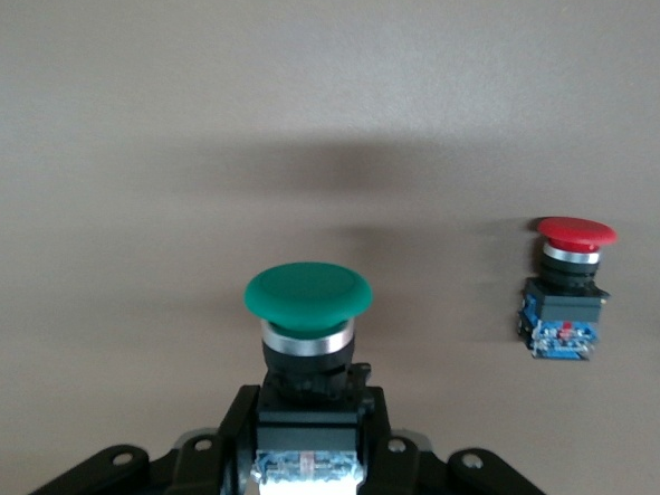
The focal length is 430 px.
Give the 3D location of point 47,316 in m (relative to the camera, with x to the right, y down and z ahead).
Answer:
(-0.194, 0.048, 0.298)

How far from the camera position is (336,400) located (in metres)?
0.136

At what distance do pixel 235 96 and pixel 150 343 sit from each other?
17.3 centimetres

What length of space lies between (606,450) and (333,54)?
313 mm

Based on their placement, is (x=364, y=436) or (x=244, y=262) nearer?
(x=364, y=436)

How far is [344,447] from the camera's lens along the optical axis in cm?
13.4

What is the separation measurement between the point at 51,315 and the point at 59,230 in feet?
0.204

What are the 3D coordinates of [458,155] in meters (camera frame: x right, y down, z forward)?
(0.073, -0.052, 0.246)

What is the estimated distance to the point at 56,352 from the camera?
30.5 cm

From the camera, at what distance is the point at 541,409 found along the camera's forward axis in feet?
0.925

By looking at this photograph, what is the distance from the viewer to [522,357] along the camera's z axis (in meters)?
0.274

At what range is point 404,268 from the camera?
0.266 meters

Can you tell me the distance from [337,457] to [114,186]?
217mm

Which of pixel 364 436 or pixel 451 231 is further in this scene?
pixel 451 231

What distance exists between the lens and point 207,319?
11.32 inches

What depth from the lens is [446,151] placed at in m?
0.246

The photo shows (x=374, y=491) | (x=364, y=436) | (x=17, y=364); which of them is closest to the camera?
(x=374, y=491)

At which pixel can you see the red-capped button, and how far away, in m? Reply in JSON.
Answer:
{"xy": [568, 287], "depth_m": 0.232}
